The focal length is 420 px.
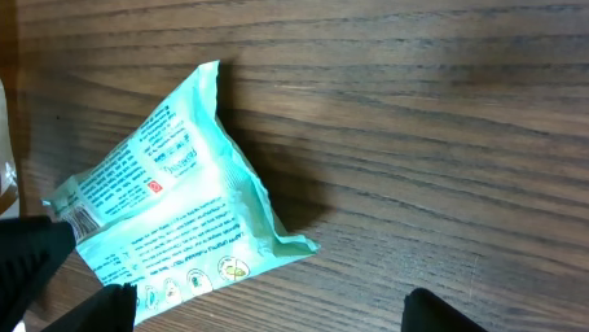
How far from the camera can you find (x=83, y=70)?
183mm

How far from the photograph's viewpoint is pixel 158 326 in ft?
0.74

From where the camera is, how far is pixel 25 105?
203 mm

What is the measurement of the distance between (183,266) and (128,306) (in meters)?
0.08

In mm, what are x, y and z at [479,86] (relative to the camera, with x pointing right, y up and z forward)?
(58, 25, 135)

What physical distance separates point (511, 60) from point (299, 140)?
0.245 ft

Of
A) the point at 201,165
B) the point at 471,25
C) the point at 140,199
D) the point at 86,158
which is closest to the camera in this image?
the point at 471,25

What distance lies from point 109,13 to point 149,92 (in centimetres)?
3.6

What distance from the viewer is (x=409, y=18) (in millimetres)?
134

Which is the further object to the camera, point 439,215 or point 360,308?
point 360,308

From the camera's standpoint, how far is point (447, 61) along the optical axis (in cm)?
13.5

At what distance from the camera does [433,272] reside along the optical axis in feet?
0.53

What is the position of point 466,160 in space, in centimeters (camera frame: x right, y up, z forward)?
(5.7, 0.2, 14.4)

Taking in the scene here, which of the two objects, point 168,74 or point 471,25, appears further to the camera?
point 168,74

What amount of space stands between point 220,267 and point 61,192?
0.303 feet

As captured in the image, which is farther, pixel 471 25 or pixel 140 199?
pixel 140 199

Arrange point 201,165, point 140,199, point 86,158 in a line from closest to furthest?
point 201,165
point 140,199
point 86,158

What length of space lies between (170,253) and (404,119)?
0.345 feet

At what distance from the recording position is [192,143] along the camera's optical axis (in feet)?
0.49

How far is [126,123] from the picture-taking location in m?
0.19

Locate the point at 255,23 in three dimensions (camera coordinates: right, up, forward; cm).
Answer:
(-1.4, 5.2, 15.1)

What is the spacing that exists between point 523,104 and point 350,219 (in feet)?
0.23

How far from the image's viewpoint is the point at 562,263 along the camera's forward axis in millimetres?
146
